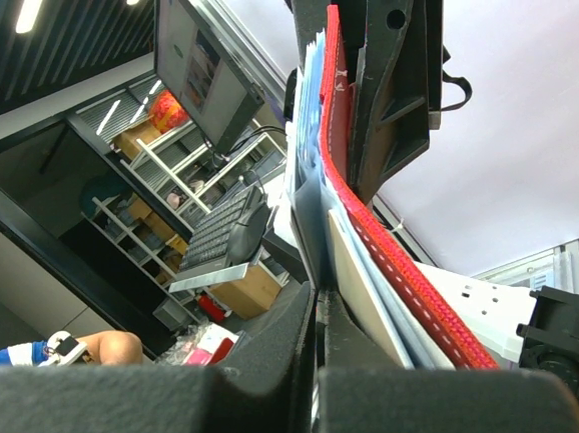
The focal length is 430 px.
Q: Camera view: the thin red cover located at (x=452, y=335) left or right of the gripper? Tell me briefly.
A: The thin red cover located at (x=452, y=335) lies to the gripper's right.
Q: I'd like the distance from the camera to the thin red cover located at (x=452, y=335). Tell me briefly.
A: The depth of the thin red cover located at (x=452, y=335) is 0.093m.
